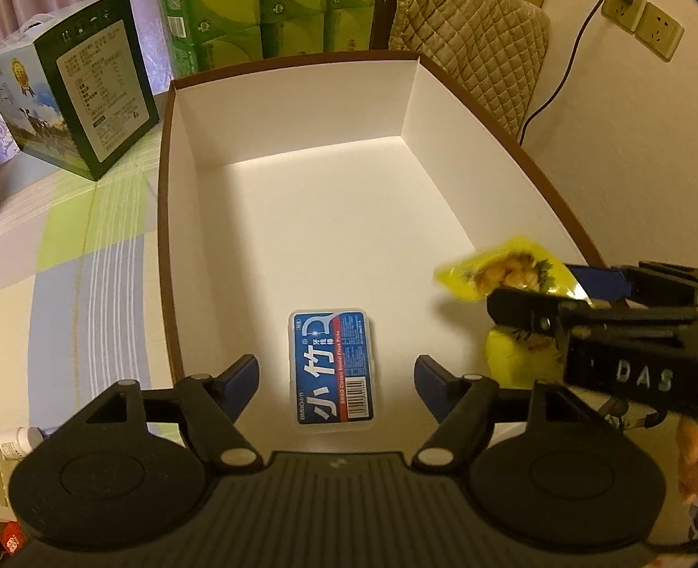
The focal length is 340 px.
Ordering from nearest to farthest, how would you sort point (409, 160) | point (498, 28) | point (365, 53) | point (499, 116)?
point (365, 53)
point (409, 160)
point (498, 28)
point (499, 116)

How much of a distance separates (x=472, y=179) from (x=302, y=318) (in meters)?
0.196

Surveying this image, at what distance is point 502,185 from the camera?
24.8 cm

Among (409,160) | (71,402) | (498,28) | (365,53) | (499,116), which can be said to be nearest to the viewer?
(71,402)

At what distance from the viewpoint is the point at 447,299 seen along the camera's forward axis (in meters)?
0.284

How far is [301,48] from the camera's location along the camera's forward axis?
1.050 ft

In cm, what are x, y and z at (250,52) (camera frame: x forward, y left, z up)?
(28.3, 10.2, 24.4)

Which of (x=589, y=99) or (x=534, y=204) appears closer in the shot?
(x=534, y=204)

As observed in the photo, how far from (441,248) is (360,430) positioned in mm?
180

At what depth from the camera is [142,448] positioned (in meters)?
0.055

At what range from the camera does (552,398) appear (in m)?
0.080

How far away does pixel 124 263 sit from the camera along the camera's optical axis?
26.8cm

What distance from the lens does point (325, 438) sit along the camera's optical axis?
0.221 m

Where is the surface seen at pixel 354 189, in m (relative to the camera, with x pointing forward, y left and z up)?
(0.333, -0.006, 0.096)

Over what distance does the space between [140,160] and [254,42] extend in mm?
193

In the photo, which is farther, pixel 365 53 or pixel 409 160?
pixel 409 160

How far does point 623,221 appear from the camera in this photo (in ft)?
1.699

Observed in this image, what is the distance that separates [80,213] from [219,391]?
34.2 centimetres

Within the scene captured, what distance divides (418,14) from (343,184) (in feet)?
1.101

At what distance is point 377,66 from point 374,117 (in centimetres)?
6.7

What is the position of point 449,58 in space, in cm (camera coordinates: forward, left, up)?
(46.3, -17.4, 38.1)

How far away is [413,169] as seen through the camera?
35.7cm

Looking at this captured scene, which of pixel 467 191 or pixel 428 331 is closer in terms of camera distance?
pixel 428 331
